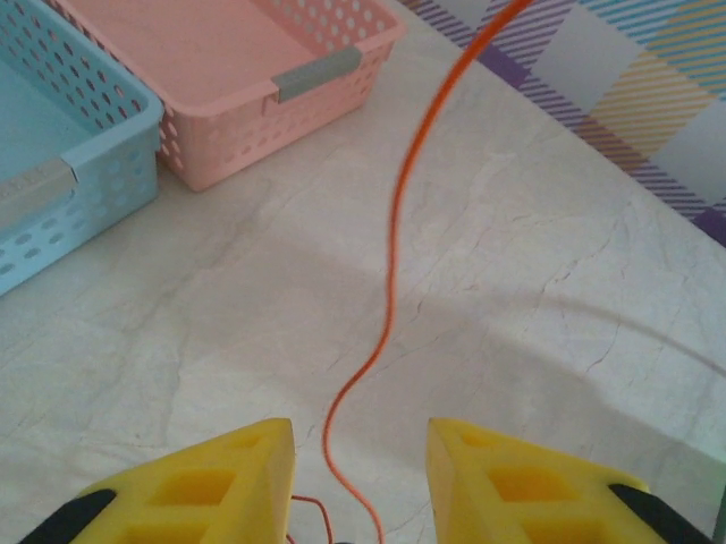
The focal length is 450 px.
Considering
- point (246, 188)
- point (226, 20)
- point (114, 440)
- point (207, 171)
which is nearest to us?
point (114, 440)

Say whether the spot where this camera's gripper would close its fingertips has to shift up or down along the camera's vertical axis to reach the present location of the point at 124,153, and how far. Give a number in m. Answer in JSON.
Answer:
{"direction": "up", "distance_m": 0.103}

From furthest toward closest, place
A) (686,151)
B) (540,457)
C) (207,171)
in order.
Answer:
(686,151), (207,171), (540,457)

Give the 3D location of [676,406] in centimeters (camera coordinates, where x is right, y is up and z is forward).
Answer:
(24.5, -10.2, 33.7)

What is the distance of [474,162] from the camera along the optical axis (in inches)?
16.42

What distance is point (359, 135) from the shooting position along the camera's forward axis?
39.5 centimetres

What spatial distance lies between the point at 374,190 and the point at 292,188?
6.8cm

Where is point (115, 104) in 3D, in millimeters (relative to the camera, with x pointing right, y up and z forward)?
(-150, 105, 275)

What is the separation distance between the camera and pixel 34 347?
9.72 inches

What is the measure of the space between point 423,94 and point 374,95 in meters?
0.055

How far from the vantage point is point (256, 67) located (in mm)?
400

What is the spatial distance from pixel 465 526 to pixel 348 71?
1.043 ft

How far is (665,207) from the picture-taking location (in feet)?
1.502

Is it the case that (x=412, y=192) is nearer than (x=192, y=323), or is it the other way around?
(x=192, y=323)

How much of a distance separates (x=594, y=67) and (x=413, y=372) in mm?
431

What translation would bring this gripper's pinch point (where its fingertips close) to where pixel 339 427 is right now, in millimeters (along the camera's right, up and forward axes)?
(-11, -58, 175)

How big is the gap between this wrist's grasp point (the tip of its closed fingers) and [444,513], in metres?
0.022

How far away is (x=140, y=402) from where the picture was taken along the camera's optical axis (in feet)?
0.811

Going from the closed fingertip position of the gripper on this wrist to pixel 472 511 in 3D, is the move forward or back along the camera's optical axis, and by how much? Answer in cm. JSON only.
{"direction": "back", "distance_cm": 3.3}

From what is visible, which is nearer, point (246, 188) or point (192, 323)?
point (192, 323)

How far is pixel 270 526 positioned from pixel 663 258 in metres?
0.464

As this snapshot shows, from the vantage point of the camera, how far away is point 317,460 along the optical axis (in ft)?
0.838

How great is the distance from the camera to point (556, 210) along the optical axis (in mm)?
413

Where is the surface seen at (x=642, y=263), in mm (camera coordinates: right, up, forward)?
(264, 9, 407)

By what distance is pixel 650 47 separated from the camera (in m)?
0.457

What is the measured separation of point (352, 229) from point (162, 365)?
0.163 meters
